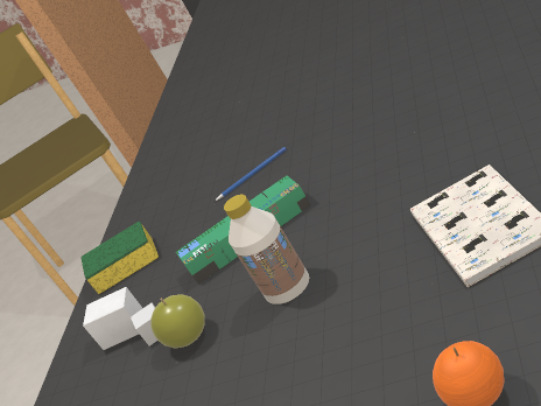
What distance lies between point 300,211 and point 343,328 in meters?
0.270

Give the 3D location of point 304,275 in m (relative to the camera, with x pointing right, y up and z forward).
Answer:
(0.044, -0.092, 1.020)

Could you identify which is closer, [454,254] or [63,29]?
[454,254]

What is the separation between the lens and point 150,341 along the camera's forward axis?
1077mm

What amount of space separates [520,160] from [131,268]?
59.7cm

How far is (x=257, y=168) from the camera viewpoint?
131.2cm

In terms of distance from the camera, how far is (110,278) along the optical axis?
1.236 meters

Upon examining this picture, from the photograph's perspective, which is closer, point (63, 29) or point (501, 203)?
point (501, 203)

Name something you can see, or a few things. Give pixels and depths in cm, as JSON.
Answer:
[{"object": "bottle", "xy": [265, 251], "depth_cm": 97.3}, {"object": "box", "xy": [112, 317], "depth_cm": 109.3}, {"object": "pen", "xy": [251, 173], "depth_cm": 130.9}, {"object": "book", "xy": [483, 224], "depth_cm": 93.5}]

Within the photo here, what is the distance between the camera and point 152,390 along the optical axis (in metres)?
1.004

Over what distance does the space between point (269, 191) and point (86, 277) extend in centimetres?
30.4

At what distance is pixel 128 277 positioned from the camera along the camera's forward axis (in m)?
1.244

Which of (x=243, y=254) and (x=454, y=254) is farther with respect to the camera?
(x=243, y=254)

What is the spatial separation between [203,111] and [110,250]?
17.90 inches

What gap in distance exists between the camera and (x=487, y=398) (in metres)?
0.719

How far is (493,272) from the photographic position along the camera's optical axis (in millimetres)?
881

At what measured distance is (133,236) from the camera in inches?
49.40

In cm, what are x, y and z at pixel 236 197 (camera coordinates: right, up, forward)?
(-4.1, 0.6, 97.8)
